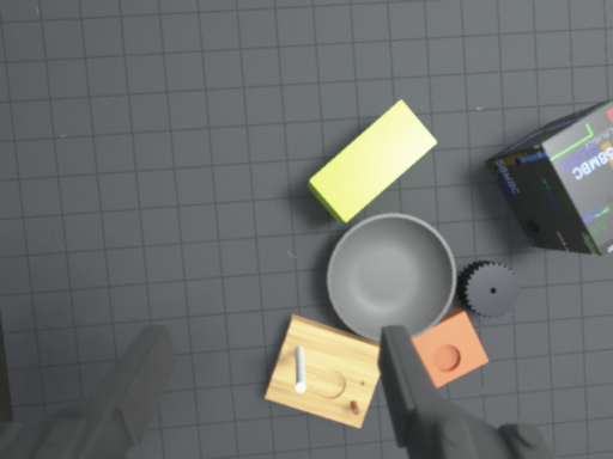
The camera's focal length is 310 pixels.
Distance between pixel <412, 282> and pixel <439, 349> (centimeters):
6.7 cm
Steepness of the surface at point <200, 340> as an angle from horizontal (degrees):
0 degrees
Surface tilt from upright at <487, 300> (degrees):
90 degrees
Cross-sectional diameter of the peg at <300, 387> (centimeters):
0.7 cm
